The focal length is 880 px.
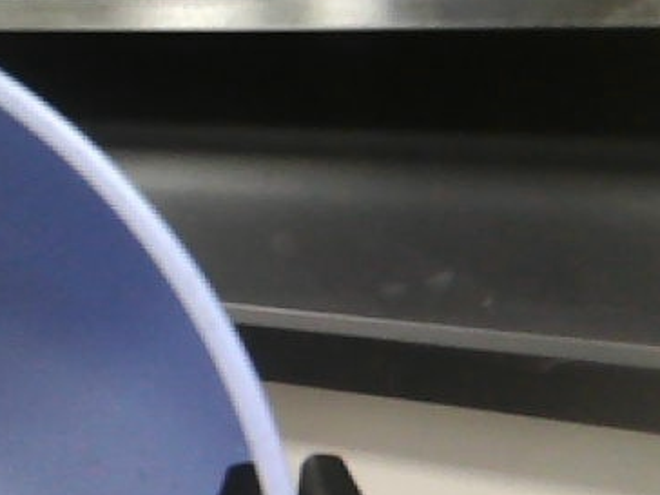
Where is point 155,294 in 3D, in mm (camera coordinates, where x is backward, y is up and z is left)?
(-133, -7, 26)

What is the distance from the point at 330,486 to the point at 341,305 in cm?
23.8

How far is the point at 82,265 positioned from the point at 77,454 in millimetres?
33

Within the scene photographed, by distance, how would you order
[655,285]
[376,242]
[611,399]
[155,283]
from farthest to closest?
[376,242] > [655,285] > [611,399] > [155,283]

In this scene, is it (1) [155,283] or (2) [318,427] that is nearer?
(1) [155,283]

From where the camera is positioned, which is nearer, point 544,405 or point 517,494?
point 544,405

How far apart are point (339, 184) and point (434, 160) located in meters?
0.040

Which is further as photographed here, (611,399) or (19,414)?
(611,399)

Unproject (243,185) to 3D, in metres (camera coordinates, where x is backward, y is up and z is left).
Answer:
(-0.382, 0.027, 0.037)

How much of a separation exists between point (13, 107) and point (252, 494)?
0.056 meters

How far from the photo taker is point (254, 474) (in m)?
0.105

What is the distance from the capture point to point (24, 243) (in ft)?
0.449

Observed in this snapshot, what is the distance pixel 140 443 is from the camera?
141 mm

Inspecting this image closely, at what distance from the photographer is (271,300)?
0.348 metres

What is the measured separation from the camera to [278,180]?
380 millimetres

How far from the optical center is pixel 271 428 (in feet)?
0.342

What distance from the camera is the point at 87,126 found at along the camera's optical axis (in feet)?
1.323

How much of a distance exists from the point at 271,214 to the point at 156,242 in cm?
26.1

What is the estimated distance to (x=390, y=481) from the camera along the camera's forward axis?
14.77 inches

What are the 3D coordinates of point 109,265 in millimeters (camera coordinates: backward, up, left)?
(-134, -3, 34)

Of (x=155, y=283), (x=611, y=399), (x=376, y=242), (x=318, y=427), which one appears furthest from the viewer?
(x=318, y=427)

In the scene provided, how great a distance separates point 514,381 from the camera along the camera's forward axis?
0.301 m
